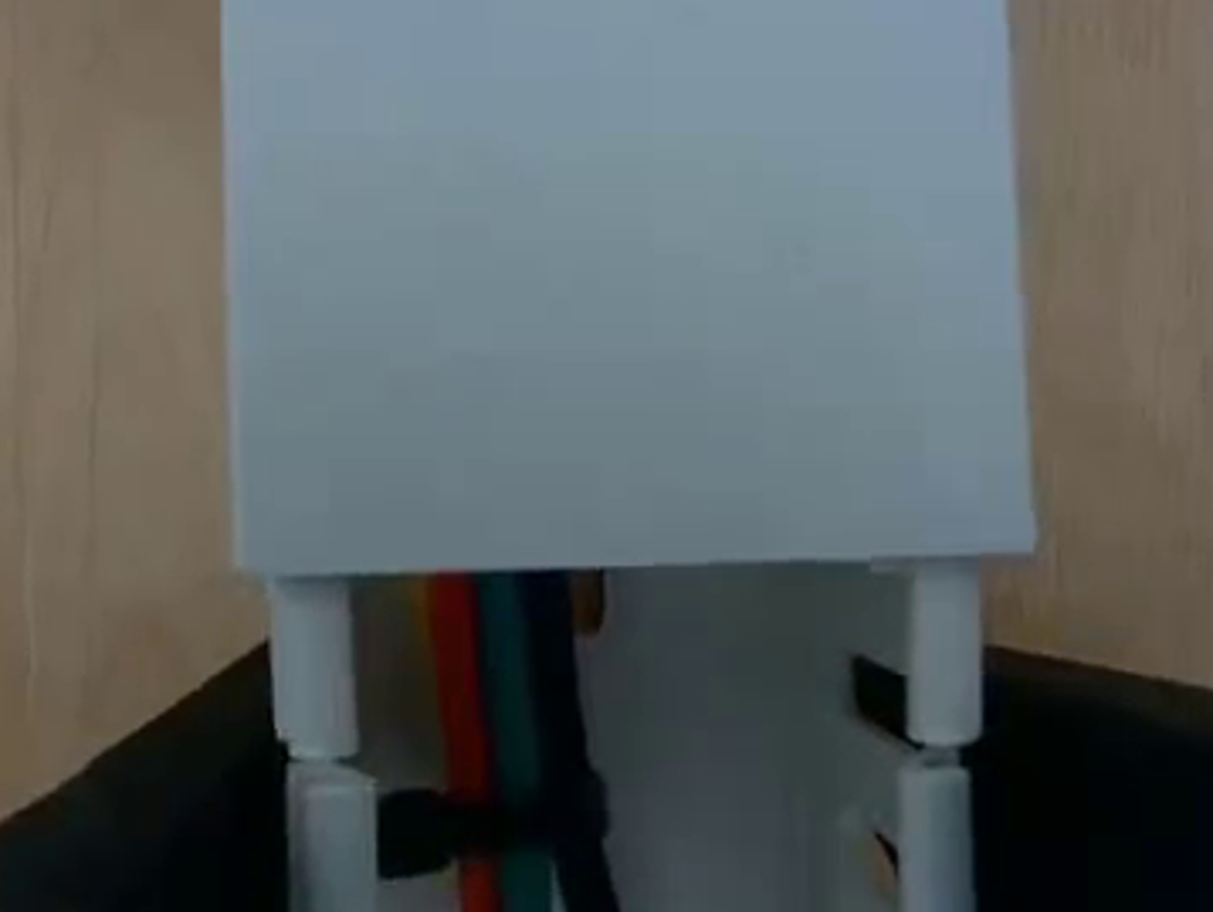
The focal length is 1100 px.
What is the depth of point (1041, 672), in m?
0.079
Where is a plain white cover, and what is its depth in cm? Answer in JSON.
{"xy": [621, 215], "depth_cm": 6.7}
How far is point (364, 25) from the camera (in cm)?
6.7
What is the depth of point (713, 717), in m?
0.108
